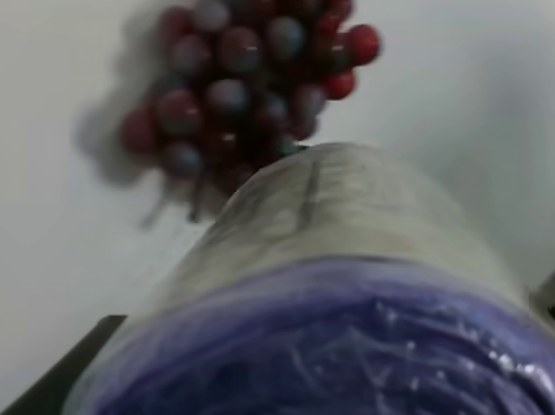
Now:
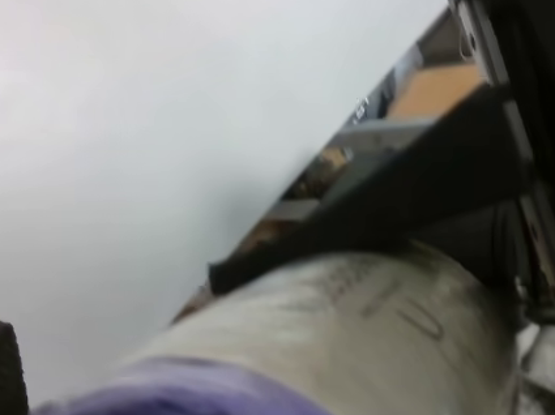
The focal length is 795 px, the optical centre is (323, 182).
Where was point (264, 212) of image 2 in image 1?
out of view
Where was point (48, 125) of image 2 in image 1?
[421, 115]
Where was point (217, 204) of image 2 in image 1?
out of view
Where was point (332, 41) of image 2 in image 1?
out of view
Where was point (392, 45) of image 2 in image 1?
out of view
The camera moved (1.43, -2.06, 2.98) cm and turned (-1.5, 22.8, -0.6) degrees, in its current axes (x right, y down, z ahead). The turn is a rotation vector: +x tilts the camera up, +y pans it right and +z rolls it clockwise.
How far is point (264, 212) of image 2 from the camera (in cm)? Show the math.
Match in image 1: out of view, so can't triangulate
Depth by eye ≈ 51.6 cm
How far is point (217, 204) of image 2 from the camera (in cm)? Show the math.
Match in image 1: out of view, so can't triangulate
Depth by eye ≈ 48.0 cm
